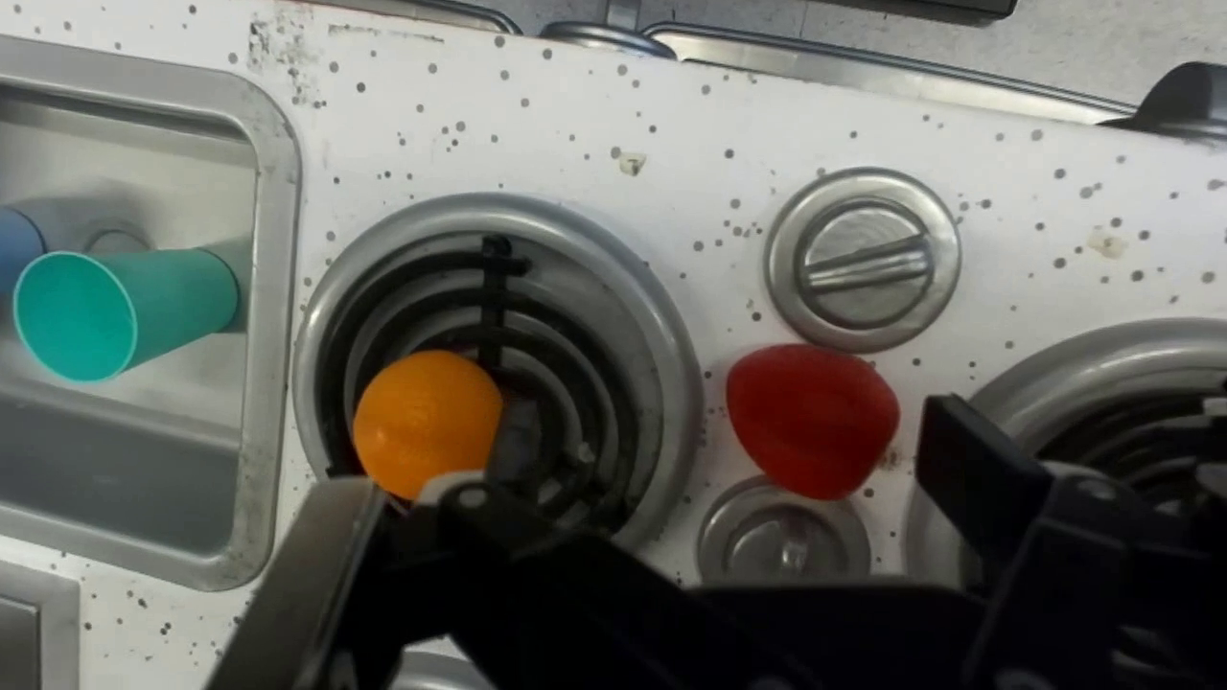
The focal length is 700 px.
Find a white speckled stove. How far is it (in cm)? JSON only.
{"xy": [436, 111], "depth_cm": 22.8}
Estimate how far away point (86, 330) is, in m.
0.267
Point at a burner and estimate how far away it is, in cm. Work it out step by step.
Location: (487, 276)
Edges: (307, 309), (701, 401)
Span in pixels = √((701 - 307)² + (401 - 309)²) = 405 px
Physical span ≈ 13.7 cm
Depth = focal length × physical span / span in pixels = 700 × 13.7 / 405 = 23.7 cm
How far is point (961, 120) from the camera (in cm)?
20.0
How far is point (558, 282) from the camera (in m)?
0.226
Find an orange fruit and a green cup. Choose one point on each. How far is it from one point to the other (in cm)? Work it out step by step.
Orange fruit: pixel (428, 413), depth ≈ 20.0 cm
Green cup: pixel (112, 308), depth ≈ 26.6 cm
Gap across the image ≈ 14.0 cm
Depth gap = 26.6 - 20.0 = 6.6 cm
Total distance = √(gap across the image² + depth gap²) = √(14.0² + 6.6²) = 15.5 cm
